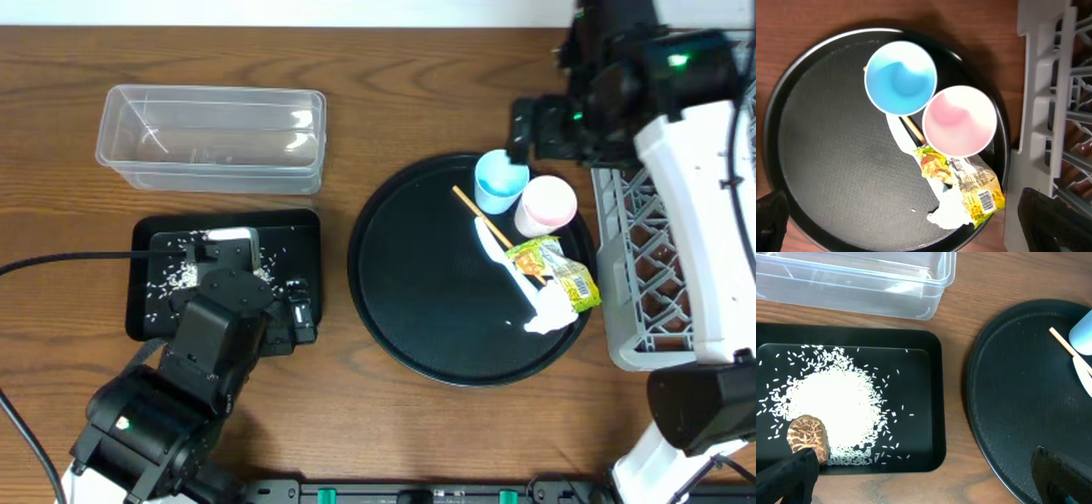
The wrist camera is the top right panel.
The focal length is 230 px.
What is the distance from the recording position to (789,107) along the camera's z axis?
32.7cm

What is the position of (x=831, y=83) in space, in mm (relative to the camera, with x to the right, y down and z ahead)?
(-134, -62, 319)

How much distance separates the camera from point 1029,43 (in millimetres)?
275

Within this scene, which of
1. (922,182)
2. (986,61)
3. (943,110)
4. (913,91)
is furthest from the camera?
(922,182)

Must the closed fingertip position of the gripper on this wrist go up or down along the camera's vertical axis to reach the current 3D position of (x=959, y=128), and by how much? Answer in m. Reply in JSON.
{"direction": "up", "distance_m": 0.032}

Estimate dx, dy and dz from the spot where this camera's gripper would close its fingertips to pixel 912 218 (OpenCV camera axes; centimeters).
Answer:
(-0.9, 11.0, 25.9)

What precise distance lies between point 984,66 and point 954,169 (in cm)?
14.4

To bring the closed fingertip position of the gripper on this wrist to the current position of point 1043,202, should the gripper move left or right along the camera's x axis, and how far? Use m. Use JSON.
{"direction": "right", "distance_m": 0.051}

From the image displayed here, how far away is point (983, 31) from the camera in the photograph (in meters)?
0.308

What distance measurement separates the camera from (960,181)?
0.991 ft

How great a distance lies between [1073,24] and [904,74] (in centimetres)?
18.7

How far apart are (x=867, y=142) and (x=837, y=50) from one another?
0.138 metres

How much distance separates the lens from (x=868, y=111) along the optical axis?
1.068 ft

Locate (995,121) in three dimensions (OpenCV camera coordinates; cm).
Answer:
(7.3, -0.5, 24.1)

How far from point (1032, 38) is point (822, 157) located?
0.326 m

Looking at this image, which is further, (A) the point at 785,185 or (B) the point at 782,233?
(A) the point at 785,185

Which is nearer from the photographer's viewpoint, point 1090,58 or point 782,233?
point 782,233

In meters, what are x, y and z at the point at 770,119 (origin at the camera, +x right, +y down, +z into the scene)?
(-0.229, -0.010, 0.319)

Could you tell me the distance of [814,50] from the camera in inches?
11.72

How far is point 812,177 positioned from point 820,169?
0.019 m

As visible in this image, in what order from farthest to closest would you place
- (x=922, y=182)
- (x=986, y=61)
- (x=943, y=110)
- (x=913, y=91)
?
(x=922, y=182) > (x=986, y=61) > (x=913, y=91) > (x=943, y=110)

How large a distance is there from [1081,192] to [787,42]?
474 millimetres

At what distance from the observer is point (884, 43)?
0.306 metres

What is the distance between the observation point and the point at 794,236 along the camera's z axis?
0.371 meters

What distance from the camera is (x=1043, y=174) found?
9.80 inches

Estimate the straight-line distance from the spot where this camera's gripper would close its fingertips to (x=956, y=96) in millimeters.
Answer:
164

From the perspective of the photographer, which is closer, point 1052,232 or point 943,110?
point 1052,232
